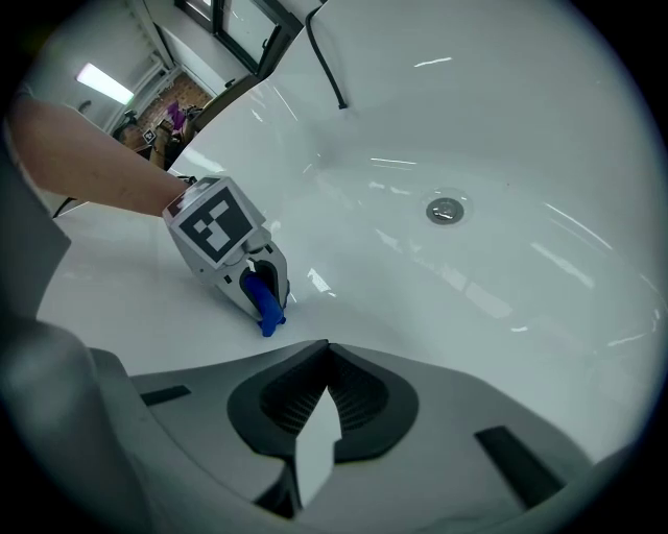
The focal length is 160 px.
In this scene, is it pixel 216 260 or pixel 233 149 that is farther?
pixel 233 149

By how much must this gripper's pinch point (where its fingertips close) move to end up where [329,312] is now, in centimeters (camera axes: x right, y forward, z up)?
(-0.1, 14.5, -2.3)

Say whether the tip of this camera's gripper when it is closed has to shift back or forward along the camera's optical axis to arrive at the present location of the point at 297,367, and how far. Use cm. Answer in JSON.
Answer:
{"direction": "back", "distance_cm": 3.3}

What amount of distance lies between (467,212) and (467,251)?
0.080 metres

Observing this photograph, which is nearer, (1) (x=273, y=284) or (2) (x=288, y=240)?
(1) (x=273, y=284)

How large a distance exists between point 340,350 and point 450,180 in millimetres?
354

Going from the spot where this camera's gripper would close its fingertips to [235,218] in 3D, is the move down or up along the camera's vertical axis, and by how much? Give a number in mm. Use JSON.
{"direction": "up", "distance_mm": 94}

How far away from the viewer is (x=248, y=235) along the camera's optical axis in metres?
0.136

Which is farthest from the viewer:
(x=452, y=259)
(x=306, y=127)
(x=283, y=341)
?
(x=306, y=127)

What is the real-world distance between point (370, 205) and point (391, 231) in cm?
9.2

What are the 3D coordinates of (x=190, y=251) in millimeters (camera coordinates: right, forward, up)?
(-115, 100, 11)

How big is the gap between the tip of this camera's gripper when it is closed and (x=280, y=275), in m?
0.115

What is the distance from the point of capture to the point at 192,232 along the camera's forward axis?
97 mm

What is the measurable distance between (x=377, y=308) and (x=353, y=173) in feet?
1.275

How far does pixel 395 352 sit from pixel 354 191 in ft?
1.194

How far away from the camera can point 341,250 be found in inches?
12.14

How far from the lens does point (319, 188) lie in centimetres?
46.5

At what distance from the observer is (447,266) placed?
0.201 meters

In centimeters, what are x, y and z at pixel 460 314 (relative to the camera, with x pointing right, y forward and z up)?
(15.9, 16.3, -6.1)

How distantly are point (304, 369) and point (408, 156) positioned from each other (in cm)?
44.0

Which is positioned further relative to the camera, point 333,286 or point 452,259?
point 333,286

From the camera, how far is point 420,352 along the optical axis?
0.166 meters

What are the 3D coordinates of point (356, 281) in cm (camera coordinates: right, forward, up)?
(3.7, 26.2, -2.6)

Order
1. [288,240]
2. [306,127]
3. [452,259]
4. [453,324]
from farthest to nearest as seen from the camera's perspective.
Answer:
[306,127]
[288,240]
[452,259]
[453,324]

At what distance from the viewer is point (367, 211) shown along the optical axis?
0.329 metres

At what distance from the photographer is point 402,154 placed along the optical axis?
322mm

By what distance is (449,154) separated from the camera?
0.237 meters
